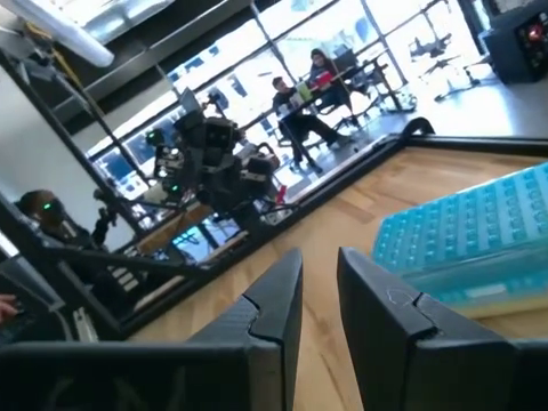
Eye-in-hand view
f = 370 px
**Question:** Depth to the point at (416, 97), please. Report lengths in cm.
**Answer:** 439.4 cm

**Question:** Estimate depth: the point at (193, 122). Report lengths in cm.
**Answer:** 65.5 cm

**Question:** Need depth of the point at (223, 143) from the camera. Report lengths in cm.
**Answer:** 65.4 cm

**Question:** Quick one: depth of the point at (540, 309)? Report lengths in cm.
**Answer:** 27.6 cm

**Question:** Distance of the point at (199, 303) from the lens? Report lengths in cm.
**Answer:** 70.3 cm

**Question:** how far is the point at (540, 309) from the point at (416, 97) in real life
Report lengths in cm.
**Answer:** 460.0 cm

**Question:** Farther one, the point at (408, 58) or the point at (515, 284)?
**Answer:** the point at (408, 58)

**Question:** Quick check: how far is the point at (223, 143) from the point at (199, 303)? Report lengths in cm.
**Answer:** 29.9 cm

